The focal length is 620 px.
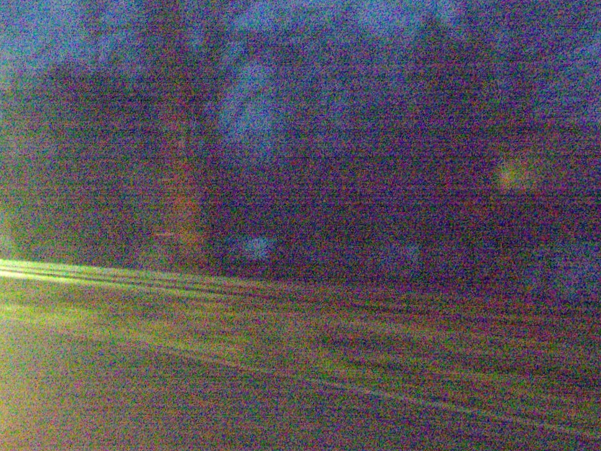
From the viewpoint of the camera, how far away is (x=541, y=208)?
34.5 m

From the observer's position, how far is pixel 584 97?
3449cm

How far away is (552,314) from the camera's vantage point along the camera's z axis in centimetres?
546

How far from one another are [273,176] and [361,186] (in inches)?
440

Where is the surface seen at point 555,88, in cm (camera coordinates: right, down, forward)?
(1239, -669, 3369)

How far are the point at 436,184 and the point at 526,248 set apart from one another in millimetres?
10297

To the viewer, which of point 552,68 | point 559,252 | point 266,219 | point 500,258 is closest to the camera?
point 552,68

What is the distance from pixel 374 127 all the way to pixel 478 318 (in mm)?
32304

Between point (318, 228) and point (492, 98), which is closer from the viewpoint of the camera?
point (492, 98)

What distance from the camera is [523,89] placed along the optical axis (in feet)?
109

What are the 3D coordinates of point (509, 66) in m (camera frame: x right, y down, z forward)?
(10.33, -7.91, 33.85)

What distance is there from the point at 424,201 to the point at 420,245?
11.3 feet

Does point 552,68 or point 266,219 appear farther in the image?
point 266,219

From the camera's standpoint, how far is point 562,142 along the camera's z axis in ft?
114

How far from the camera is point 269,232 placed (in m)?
52.6

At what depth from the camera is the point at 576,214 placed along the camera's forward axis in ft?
138

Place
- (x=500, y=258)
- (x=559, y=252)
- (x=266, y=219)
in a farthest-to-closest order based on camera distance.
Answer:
(x=266, y=219), (x=559, y=252), (x=500, y=258)

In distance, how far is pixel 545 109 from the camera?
33.9 metres

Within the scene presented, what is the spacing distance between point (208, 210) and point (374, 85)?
2790cm

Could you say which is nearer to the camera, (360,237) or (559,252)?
(559,252)

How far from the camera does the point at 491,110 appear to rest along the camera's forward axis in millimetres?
35234

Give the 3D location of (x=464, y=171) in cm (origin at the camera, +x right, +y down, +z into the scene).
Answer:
(979, -332, 4078)

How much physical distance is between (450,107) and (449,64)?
5.27 metres
